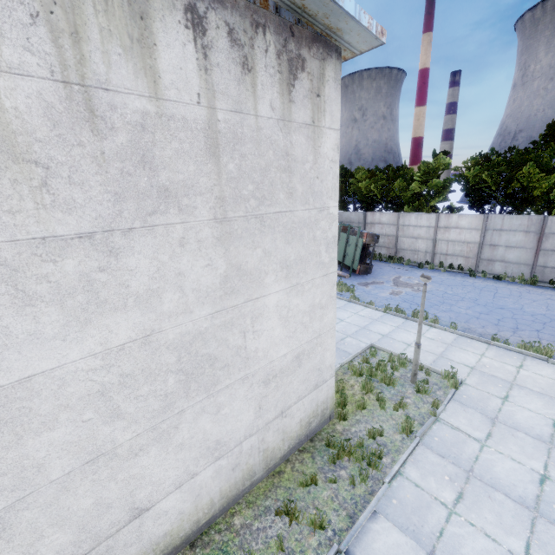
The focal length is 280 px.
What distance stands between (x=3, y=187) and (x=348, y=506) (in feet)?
22.4

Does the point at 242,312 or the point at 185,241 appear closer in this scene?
the point at 185,241

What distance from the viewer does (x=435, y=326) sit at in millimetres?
11430

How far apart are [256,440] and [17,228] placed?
496 centimetres

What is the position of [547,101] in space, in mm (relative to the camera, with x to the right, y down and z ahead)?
(62543, -40658, 64250)

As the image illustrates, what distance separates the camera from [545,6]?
61.8m

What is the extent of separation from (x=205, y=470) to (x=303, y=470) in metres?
2.12

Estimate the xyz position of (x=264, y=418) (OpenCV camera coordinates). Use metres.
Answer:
(-0.24, 2.73, 5.38)

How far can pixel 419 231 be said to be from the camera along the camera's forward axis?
20.5 metres

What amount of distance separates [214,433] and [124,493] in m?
1.38

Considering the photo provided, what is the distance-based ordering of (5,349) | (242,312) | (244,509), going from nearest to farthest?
1. (5,349)
2. (242,312)
3. (244,509)

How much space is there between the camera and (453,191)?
2095cm

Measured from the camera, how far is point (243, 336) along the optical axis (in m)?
4.61

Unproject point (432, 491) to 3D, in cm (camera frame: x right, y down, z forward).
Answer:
(299, 413, 536)

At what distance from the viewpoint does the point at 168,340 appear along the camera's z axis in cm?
376

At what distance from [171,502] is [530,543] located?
230 inches

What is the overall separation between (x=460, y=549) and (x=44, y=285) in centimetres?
704

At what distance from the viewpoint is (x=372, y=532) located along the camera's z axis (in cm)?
475

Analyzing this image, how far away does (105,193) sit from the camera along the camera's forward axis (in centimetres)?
296

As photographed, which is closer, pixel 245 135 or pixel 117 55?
pixel 117 55

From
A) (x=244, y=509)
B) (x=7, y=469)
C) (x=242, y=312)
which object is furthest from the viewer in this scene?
(x=244, y=509)

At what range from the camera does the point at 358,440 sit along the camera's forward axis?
20.6ft

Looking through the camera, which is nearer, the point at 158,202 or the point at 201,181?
the point at 158,202
